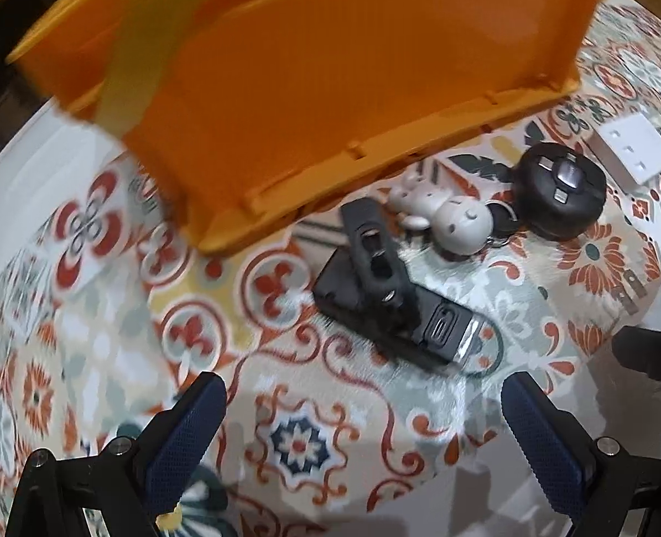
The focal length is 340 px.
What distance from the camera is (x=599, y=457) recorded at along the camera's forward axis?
0.053m

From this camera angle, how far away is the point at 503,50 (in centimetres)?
13.9

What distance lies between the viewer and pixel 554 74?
16.5 centimetres

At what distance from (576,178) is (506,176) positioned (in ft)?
0.141

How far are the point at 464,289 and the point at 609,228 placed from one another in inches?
4.17

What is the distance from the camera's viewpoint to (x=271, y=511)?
12.8 cm

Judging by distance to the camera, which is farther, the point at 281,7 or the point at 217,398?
the point at 217,398

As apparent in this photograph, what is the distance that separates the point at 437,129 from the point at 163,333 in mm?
186

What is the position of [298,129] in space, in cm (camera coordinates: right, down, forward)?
(-1.5, -6.2, 14.3)

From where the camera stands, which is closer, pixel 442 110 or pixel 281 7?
pixel 281 7

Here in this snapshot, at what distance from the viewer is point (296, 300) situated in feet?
0.534

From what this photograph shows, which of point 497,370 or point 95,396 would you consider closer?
point 497,370

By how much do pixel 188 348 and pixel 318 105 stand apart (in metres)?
0.132

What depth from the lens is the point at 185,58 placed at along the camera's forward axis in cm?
7.9

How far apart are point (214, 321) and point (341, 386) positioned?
72mm

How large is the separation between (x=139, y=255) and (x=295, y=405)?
0.133m

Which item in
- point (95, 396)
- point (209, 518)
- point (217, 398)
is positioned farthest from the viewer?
point (95, 396)

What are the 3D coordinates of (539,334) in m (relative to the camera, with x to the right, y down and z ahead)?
(0.099, 0.031, 0.138)

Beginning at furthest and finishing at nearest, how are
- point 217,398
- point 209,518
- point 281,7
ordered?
point 209,518, point 217,398, point 281,7

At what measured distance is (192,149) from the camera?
122mm

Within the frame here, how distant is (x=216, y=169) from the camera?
139 mm

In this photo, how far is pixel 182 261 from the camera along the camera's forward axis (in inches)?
7.14

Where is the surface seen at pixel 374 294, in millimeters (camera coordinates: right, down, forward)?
(15, 9, 112)
